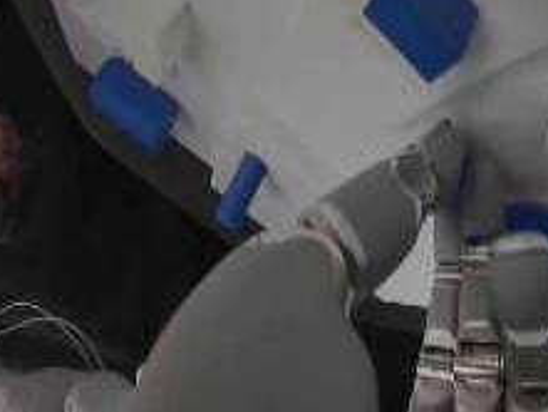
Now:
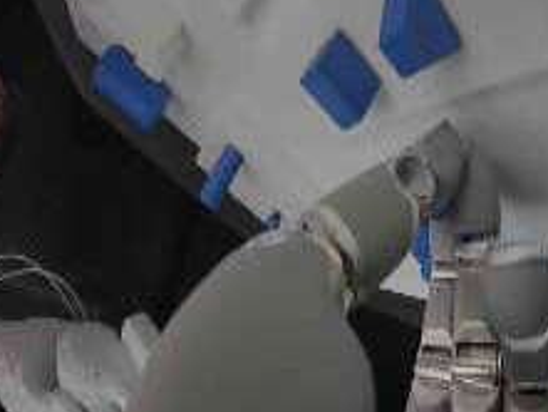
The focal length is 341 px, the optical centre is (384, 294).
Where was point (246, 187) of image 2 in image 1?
[269, 205]
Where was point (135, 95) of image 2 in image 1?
[135, 111]
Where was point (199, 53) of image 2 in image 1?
[207, 39]
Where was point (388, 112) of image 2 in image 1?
[482, 59]
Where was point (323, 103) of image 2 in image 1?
[400, 38]
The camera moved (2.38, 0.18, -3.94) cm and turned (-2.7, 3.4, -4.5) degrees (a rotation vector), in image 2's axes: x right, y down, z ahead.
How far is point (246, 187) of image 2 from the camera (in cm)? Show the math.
In image 1: (269, 205)
Lens distortion: too large to triangulate
Estimated depth: about 27.8 cm
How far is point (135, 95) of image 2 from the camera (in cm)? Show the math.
In image 1: (135, 111)
Lens distortion: too large to triangulate
Estimated depth: about 20.7 cm
